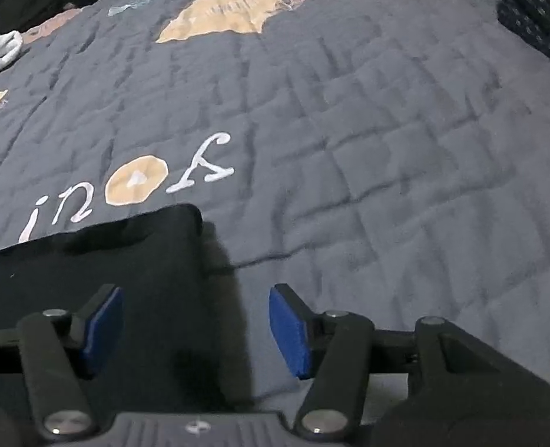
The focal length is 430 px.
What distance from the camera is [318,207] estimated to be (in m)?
0.276

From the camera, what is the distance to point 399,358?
0.300 ft

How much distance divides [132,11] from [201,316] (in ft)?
2.585

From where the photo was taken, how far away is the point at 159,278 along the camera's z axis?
0.209m

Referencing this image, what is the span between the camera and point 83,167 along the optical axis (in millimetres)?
381

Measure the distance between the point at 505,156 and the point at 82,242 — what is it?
272mm

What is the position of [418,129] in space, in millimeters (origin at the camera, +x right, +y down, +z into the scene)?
(106, -65, 302)

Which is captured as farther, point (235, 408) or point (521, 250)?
point (521, 250)

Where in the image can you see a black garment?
(84, 282)

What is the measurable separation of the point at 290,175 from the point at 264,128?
0.230 feet

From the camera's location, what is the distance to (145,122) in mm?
418

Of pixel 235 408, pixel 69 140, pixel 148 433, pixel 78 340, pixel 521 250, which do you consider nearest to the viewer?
pixel 148 433

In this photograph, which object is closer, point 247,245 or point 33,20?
point 247,245

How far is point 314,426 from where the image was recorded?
59 mm

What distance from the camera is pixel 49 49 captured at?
2.450ft

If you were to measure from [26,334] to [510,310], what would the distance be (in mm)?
202

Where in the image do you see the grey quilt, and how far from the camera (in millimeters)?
[349,123], 329 millimeters

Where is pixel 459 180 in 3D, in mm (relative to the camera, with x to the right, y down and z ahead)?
(117, -25, 258)

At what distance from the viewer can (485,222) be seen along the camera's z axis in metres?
0.230
